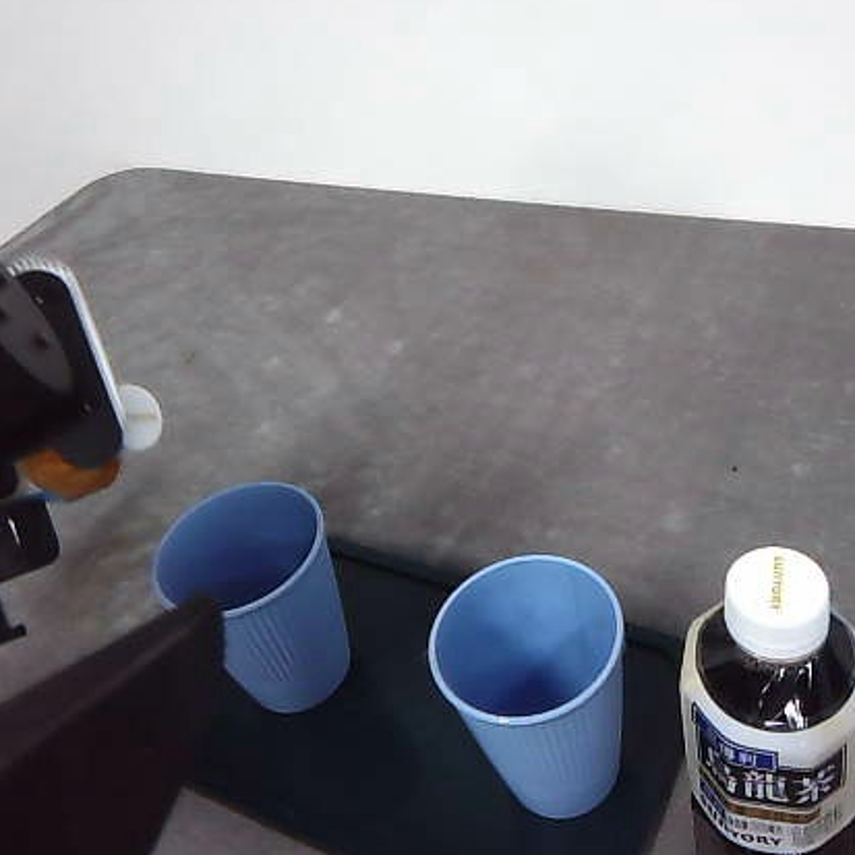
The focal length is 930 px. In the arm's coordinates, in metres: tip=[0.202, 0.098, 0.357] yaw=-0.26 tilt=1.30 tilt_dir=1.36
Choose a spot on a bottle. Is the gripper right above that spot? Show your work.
Bottle: pixel (777, 684)
Spot straight below the gripper: below the picture
Offset right in the picture ≈ 0.043 m
Offset up in the picture ≈ 0.093 m
Picture right, in the arm's axes = (cos(yaw), sin(yaw)) = (cos(-0.26), sin(-0.26)) = (0.966, -0.257)
Picture up, in the arm's axes = (-sin(yaw), cos(yaw)) = (0.257, 0.966)
Move = offset right · picture right + offset up · picture up = 0.043 · (0.966, -0.257) + 0.093 · (0.257, 0.966) = (0.065, 0.079) m
Goal = tip + move = (0.202, 0.098) + (0.065, 0.079) = (0.267, 0.177) m
Distance to move = √(0.065² + 0.079²) = 0.102 m
Lined up (within 0.02 m)? 0.102 ≥ 0.02, so no
